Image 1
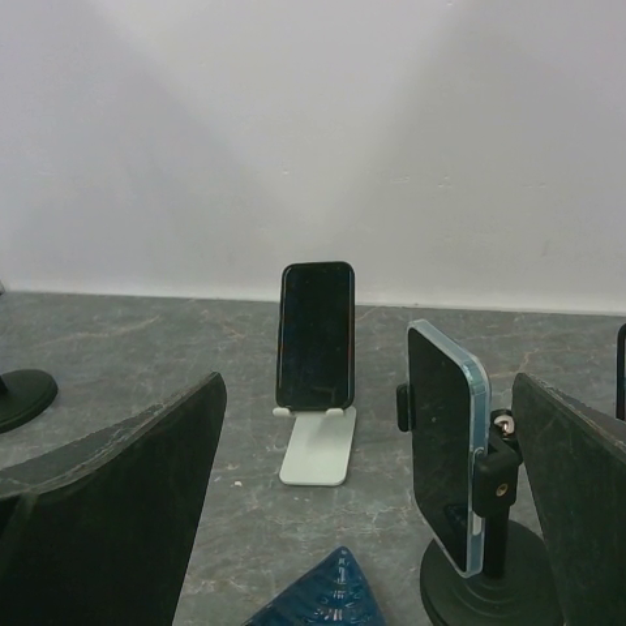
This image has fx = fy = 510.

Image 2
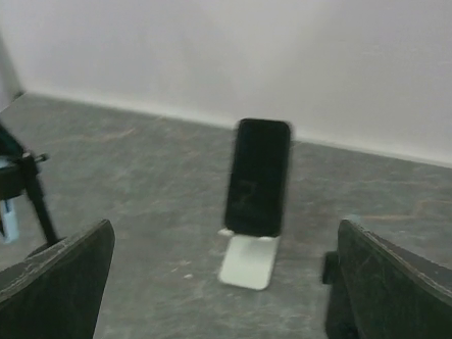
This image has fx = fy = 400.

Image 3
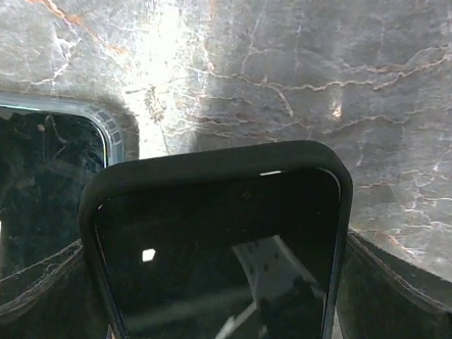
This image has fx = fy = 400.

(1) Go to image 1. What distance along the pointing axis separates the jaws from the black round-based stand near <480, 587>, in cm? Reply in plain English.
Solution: Looks like 0.9 centimeters.
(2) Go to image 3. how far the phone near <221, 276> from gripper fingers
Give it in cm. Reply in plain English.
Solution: About 3.4 centimeters.
